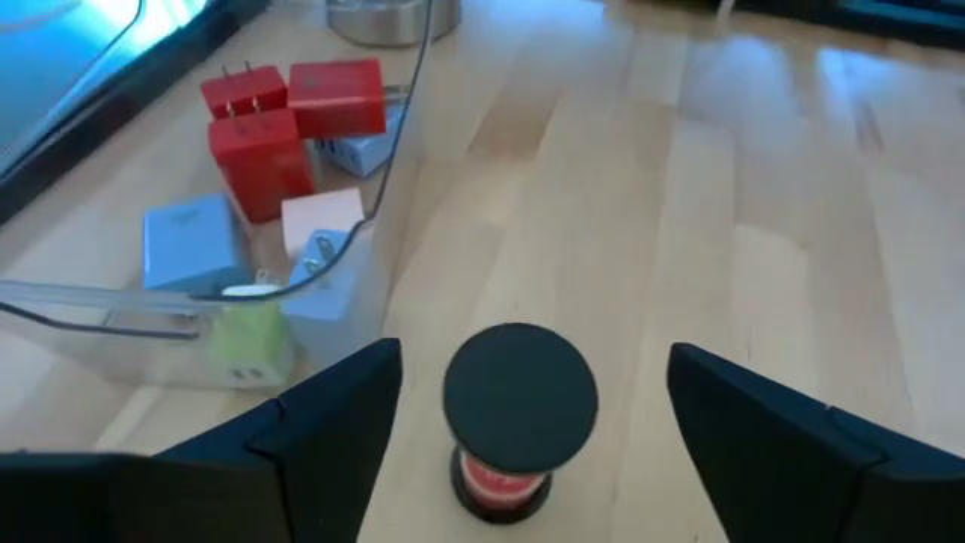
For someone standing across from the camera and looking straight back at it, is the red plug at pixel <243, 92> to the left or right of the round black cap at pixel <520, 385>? Right
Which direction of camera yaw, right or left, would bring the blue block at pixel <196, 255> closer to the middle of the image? Left
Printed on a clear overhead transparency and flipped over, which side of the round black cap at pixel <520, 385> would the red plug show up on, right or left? Right
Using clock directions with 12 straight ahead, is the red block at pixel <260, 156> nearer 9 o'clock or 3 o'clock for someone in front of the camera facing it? 3 o'clock
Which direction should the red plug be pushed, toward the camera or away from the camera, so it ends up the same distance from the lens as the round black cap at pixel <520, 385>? Toward the camera
